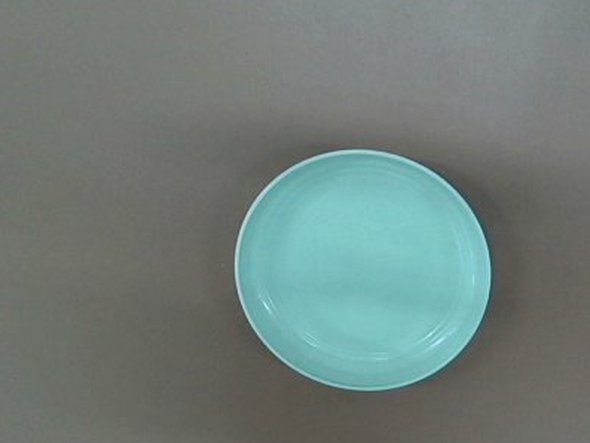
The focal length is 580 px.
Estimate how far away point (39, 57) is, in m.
0.423
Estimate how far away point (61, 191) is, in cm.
45.8
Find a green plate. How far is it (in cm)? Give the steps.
Position in the image: (364, 269)
Edge pixels: (235, 270), (489, 270)
Apparent size = 489 − 235 = 254 px
True size ≈ 19.5 cm
Distance from the camera = focal length × true size ÷ apparent size = 580 × 19.5 ÷ 254 = 44.5 cm
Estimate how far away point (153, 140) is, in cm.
43.9
